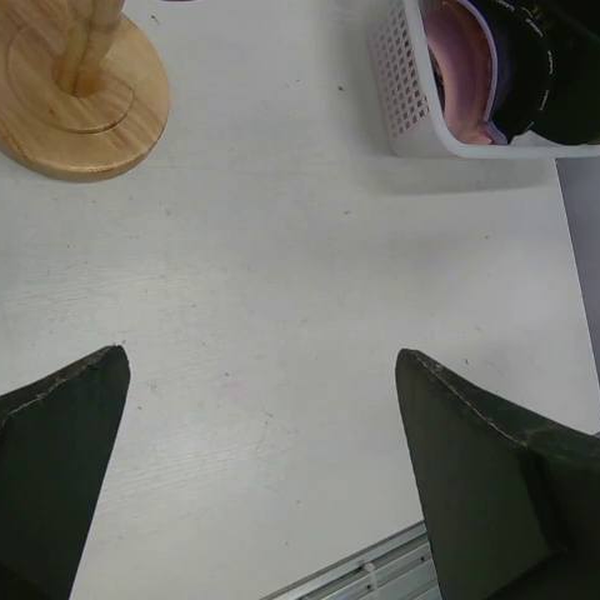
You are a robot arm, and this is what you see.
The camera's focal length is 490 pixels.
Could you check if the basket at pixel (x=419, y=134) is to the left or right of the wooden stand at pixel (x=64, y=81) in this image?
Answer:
Right
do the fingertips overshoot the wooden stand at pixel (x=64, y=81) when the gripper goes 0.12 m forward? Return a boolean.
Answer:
False
